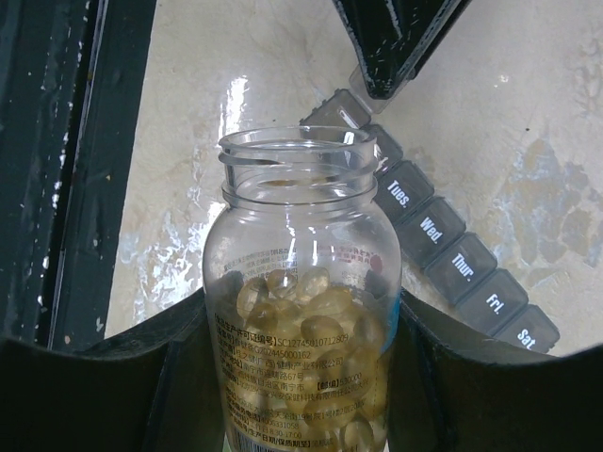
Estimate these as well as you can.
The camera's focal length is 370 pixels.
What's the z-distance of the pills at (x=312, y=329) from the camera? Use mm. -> About 81 millimetres.
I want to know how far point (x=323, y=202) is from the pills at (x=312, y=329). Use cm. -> Around 2.8 centimetres.
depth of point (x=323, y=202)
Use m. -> 0.085 metres or so.
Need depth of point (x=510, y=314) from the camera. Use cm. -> 21.6 centimetres or so.
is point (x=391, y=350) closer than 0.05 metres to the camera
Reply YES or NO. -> NO.
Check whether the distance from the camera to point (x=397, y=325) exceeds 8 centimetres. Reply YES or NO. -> YES.
